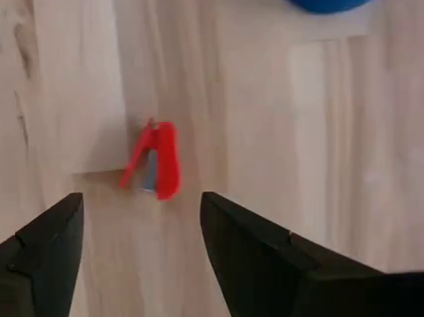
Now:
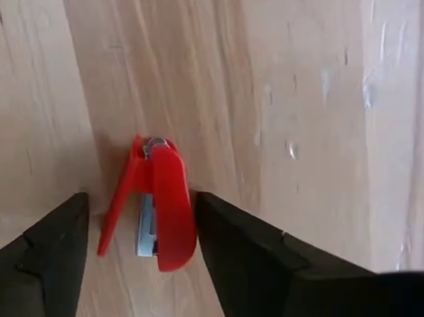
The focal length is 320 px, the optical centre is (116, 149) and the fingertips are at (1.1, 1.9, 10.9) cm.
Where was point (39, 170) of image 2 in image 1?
[89, 134]
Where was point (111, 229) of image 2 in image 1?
[129, 168]
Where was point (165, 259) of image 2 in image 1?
[160, 193]
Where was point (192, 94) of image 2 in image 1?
[186, 99]
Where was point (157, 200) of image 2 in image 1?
[160, 157]
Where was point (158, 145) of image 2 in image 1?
[163, 126]
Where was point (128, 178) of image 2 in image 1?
[142, 144]
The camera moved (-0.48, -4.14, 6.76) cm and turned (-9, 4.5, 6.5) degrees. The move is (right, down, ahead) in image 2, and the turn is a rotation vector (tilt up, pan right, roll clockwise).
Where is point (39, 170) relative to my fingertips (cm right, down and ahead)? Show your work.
Match in image 1: (89, 134)
Lens distortion: small
Corrected for the turn = (89, 134) rotated by (9, -4.5, -6.5) degrees = (58, 87)
Shift in y = 87 - 170 = -83 px
Pixels from centre = 87 - 149 = -62 px
Depth = (focal length · move down - pixels from centre · move ahead) / shift = (320 · (-4.14) - (-62) · 6.76) / (-83) = (-1324.8 - (-419.12)) / (-83) = -905.68 / (-83) = 10.9 cm
Right of the camera = (x - centre x) · depth / focal length = (39 - 116) · 10.9 / 320 = -2.6 cm
Down from the camera = (y - centre y) · depth / focal length = (170 - 149) · 10.9 / 320 = 0.7 cm
Offset = (right, down, depth) - fingertips = (-2.6, 0.7, 10.9) - (1.1, 1.9, 10.9) = (-3.7, -1.2, 0.0) cm
Between the fingers? maybe
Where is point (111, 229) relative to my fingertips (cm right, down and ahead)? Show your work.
Match in image 1: (129, 168)
Lens distortion: small
Corrected for the turn = (129, 168) rotated by (9, -4.5, -6.5) degrees = (103, 118)
Shift in y = 118 - 229 = -111 px
Pixels from centre = 118 - 149 = -31 px
Depth = (focal length · move down - pixels from centre · move ahead) / shift = (320 · (-4.14) - (-31) · 6.76) / (-111) = (-1324.8 - (-209.56)) / (-111) = -1115.24 / (-111) = 10.0 cm
Right of the camera = (x - centre x) · depth / focal length = (111 - 116) · 10.0 / 320 = -0.2 cm
Down from the camera = (y - centre y) · depth / focal length = (229 - 149) · 10.0 / 320 = 2.5 cm
Offset = (right, down, depth) - fingertips = (-0.2, 2.5, 10.0) - (1.1, 1.9, 10.9) = (-1.3, 0.6, -0.9) cm
Between the fingers? yes
